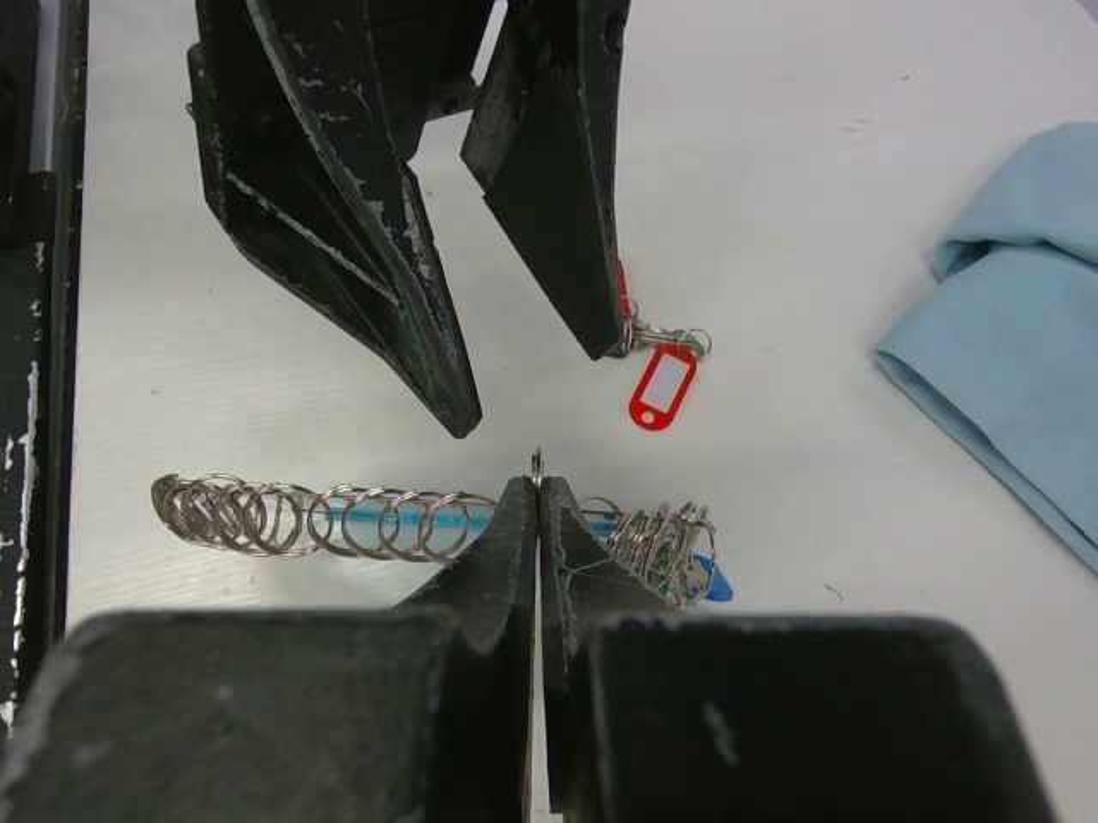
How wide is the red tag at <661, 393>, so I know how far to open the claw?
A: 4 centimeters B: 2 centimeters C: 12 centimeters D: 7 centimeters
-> B
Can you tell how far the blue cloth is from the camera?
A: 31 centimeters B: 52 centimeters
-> A
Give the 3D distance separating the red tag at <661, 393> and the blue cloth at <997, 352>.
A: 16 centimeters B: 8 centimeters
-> A
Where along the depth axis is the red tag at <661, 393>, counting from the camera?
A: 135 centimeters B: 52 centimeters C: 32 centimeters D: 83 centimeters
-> C
